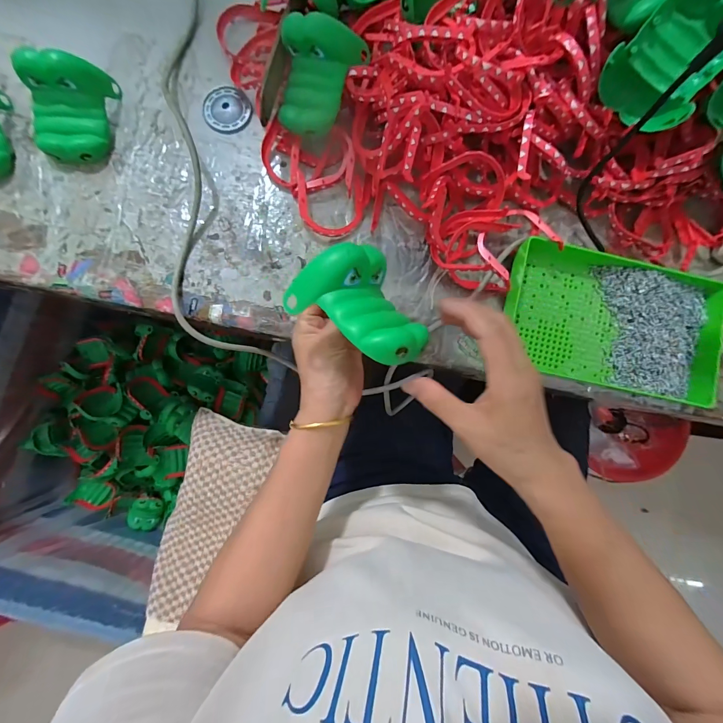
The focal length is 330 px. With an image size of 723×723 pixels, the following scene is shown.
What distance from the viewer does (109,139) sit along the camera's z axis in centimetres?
37.7

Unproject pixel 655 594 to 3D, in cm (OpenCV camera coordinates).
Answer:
(21.8, 17.3, 24.8)

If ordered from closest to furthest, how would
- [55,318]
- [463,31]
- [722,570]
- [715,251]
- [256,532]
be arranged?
[256,532], [463,31], [715,251], [55,318], [722,570]

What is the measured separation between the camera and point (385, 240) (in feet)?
1.311

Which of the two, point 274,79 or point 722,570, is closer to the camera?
point 274,79

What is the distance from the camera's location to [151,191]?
384 millimetres

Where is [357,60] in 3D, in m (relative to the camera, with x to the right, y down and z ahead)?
(-0.004, -0.305, 0.338)

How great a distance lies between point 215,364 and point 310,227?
1.953ft

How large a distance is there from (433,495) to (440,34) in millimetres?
486

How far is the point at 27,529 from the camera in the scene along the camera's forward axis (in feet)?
2.467

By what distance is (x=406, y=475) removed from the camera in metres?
0.473

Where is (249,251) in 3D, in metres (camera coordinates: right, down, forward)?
(-0.130, -0.128, 0.390)

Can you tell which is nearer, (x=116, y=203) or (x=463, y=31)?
(x=463, y=31)

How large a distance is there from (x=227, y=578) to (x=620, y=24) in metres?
0.637

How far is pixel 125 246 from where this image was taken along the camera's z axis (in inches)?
14.91

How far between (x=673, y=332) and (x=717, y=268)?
0.430 ft

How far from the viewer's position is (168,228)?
0.385 m

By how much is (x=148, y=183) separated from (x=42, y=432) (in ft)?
2.350

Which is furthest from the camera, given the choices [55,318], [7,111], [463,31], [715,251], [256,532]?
[55,318]

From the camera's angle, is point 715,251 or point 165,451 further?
point 165,451

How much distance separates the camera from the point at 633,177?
36.1 centimetres

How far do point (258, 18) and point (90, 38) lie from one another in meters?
0.198

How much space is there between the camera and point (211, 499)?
0.516 m
